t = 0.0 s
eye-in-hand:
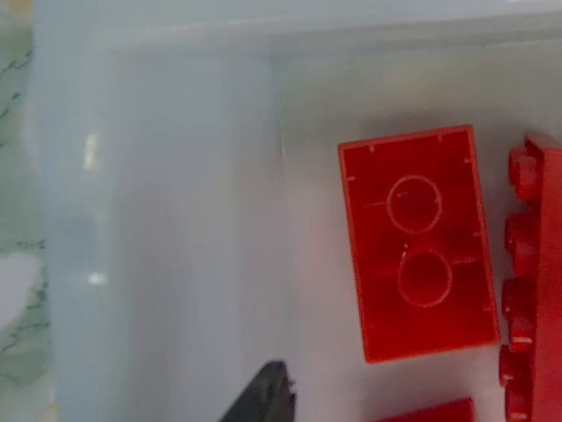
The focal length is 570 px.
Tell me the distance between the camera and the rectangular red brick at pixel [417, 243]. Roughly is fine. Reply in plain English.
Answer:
It's 14 cm away.
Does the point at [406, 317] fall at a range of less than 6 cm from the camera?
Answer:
no
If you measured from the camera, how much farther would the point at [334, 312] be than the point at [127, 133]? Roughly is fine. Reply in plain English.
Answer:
7 cm more distance.
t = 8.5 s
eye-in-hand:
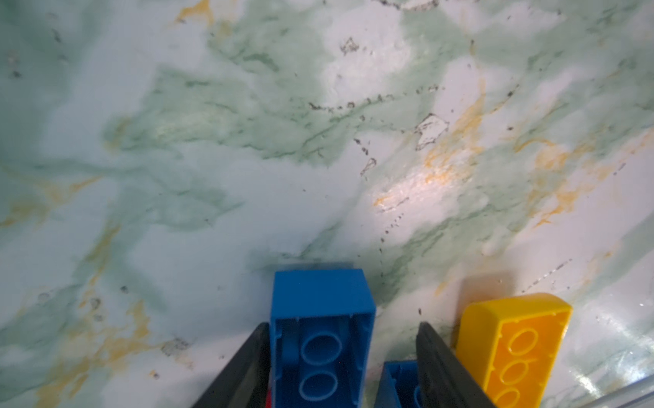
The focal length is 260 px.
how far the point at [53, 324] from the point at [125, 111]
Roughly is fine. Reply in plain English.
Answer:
My estimate is 8 cm.
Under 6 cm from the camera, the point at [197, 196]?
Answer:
no
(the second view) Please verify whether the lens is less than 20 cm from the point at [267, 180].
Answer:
yes
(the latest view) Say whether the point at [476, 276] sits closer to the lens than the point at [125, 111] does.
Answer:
no
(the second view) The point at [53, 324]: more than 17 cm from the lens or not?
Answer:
no
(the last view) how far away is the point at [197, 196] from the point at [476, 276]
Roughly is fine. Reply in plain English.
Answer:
~12 cm
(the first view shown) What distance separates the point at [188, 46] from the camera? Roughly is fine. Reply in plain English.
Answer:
The point at [188, 46] sits about 9 cm away.
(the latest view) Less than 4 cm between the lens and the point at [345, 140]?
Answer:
no
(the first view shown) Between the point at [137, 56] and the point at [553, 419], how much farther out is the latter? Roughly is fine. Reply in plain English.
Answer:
3 cm behind.
